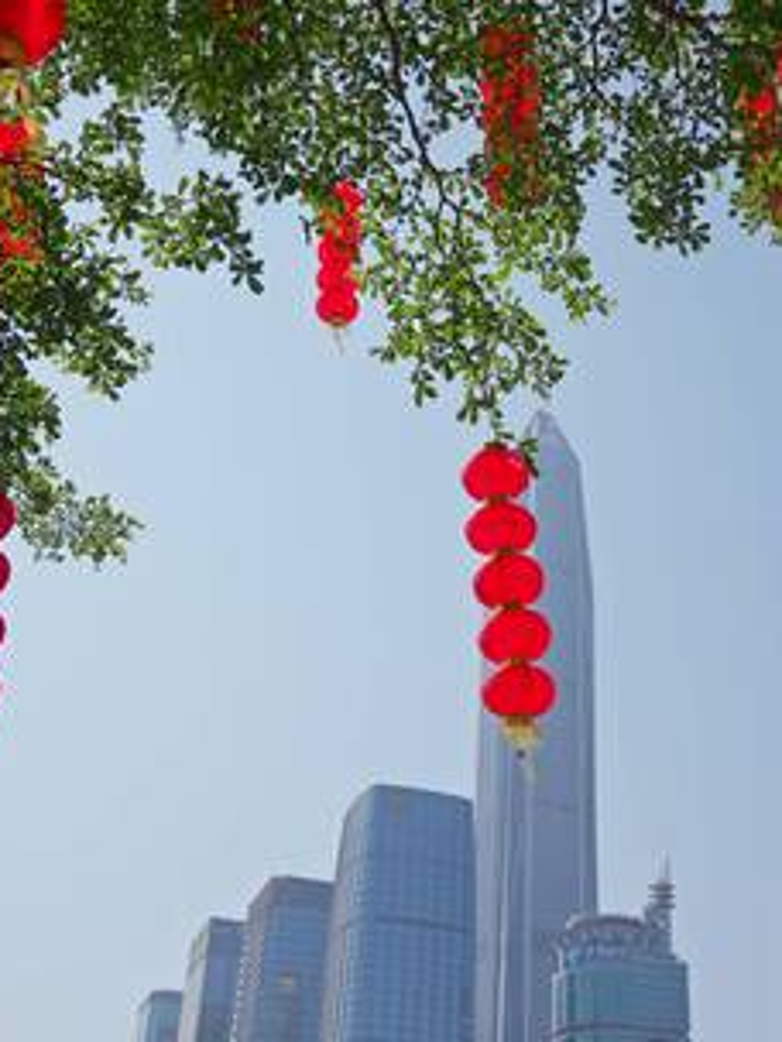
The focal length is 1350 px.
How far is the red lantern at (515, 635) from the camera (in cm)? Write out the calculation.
Opposite edges: (478, 636), (552, 636)
True size ≈ 29.2 cm
Size in the image = 552 − 478 = 74 px
Depth = focal length × true size / size in the image = 1350 × 29.2 / 74 = 532.7 cm
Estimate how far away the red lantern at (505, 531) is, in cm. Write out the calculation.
Opposite edges: (464, 528), (536, 528)
True size ≈ 29.3 cm
Size in the image = 536 − 464 = 72 px
Depth = focal length × true size / size in the image = 1350 × 29.3 / 72 = 549.4 cm
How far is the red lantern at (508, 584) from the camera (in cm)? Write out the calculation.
Opposite edges: (473, 582), (544, 582)
True size ≈ 28.5 cm
Size in the image = 544 − 473 = 71 px
Depth = focal length × true size / size in the image = 1350 × 28.5 / 71 = 541.9 cm
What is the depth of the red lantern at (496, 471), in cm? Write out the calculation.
Opposite edges: (461, 470), (532, 470)
True size ≈ 29.7 cm
Size in the image = 532 − 461 = 71 px
Depth = focal length × true size / size in the image = 1350 × 29.7 / 71 = 564.7 cm
